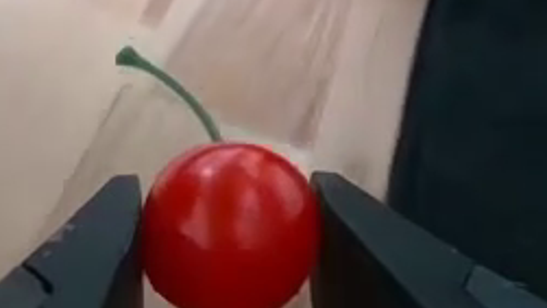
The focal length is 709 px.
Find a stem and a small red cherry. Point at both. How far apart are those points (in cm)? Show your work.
Stem: pixel (179, 90), depth: about 15.8 cm
Small red cherry: pixel (230, 232), depth: about 8.8 cm
Offset across the image: about 1.8 cm
Depth offset = 15.8 - 8.8 = 7.0 cm
Straight-line distance = sqrt(offset across the image^2 + depth offset^2) = sqrt(1.8^2 + 7.0^2) = 7.2 cm
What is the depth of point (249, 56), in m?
0.170
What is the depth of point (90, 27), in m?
0.168
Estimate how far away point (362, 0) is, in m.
0.192
